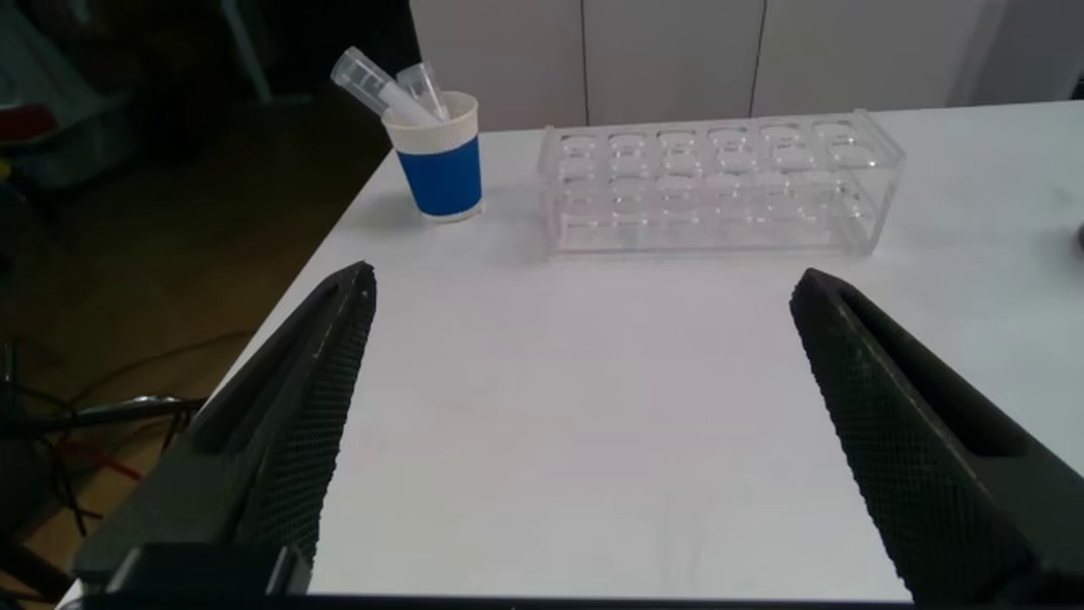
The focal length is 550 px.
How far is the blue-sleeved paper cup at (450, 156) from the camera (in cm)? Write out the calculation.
Real span ≈ 6.4 cm
Opposite edges: (405, 172), (479, 147)
Span in pixels = √((479 - 405)² + (172 - 147)²) = 78 px
Depth = focal length · real span / span in pixels = 550 · 6.4 / 78 = 45.1 cm
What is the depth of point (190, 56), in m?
2.956
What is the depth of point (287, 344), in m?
0.092
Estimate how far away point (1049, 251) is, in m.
0.371
